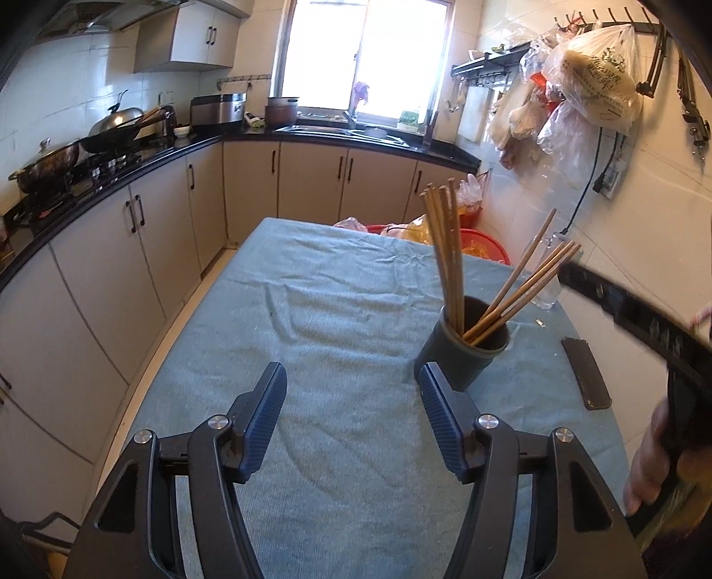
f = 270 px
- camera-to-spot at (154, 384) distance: 23.8cm
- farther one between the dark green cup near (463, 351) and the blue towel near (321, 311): The blue towel
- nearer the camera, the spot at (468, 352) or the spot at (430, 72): The spot at (468, 352)
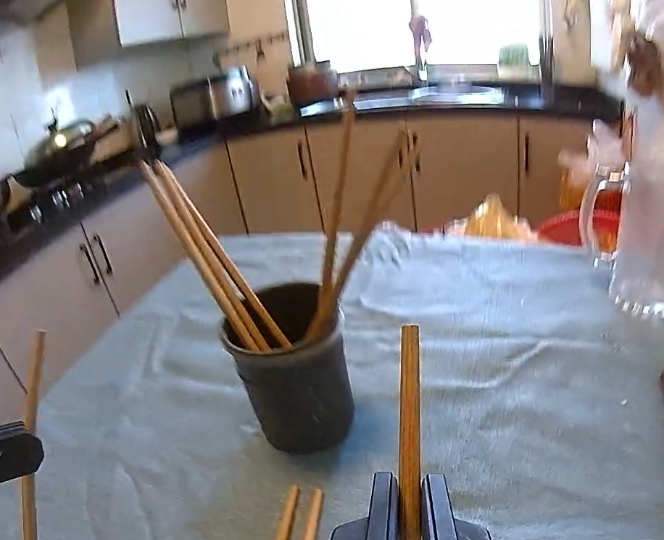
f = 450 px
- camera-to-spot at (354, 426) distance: 32.3cm
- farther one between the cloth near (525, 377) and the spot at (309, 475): The cloth near (525, 377)
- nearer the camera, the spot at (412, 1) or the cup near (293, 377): The cup near (293, 377)
